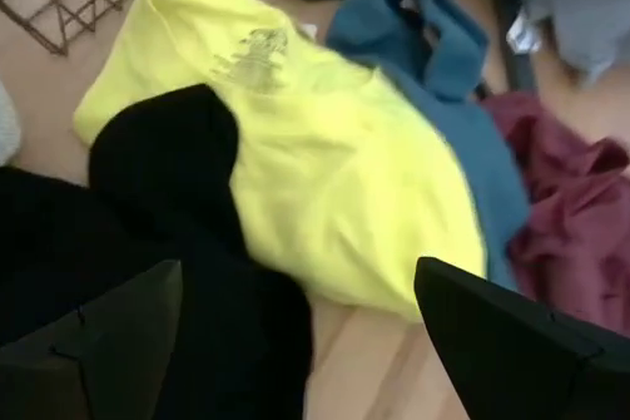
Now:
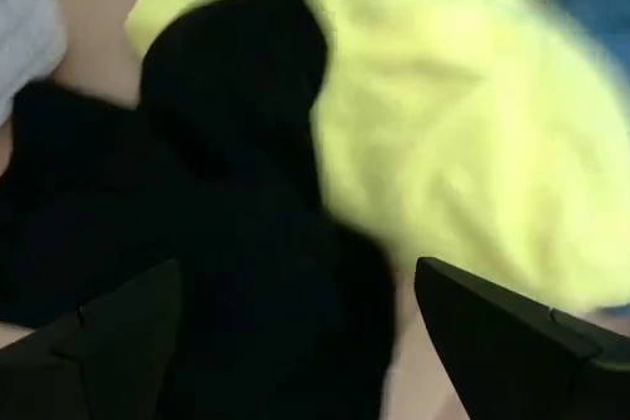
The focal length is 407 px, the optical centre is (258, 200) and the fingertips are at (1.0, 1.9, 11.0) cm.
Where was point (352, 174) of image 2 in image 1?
[266, 225]
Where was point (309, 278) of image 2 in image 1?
[238, 314]
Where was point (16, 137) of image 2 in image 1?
out of view
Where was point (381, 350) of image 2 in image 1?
[301, 371]
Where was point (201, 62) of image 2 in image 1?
[139, 149]
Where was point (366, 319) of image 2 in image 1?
[289, 343]
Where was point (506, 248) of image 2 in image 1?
[387, 274]
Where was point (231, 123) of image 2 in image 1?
[165, 195]
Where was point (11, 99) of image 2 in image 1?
out of view
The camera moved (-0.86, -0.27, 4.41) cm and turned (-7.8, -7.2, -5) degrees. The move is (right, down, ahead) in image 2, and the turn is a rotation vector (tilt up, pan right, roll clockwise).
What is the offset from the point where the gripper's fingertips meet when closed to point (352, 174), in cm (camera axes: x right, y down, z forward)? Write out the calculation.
Match in image 1: (266, 225)
Lens distortion: small
With the camera's turn undone = (266, 225) rotated by (7.8, 7.2, 5) degrees = (318, 172)
Disparity in x = 318 - 352 = -34 px
Pixels from centre = 318 - 258 = 60 px
Depth = (focal length * move right - pixels from centre * move ahead) / disparity = (407 * (-0.86) - 60 * 4.41) / (-34) = (-350.02 - 264.6) / (-34) = -614.62 / (-34) = 18.1 cm
Right of the camera = (x - centre x) * depth / focal length = (352 - 258) * 18.1 / 407 = 4.2 cm
Down from the camera = (y - centre y) * depth / focal length = (174 - 200) * 18.1 / 407 = -1.2 cm
From the fingertips = (right, down, depth) - fingertips = (4.2, -1.2, 18.1) - (1.0, 1.9, 11.0) = (3.2, -3.1, 7.1) cm
Between the fingers? no
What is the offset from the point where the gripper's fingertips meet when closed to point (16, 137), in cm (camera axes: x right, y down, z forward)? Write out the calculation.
Match in image 1: out of view, so can't triangulate
Depth by eye: about 19.7 cm
Right of the camera = (x - centre x) * depth / focal length = (16 - 258) * 19.7 / 407 = -11.7 cm
Down from the camera = (y - centre y) * depth / focal length = (137 - 200) * 19.7 / 407 = -3.0 cm
From the fingertips = (right, down, depth) - fingertips = (-11.7, -3.0, 19.7) - (1.0, 1.9, 11.0) = (-12.7, -4.9, 8.7) cm
Between the fingers? no
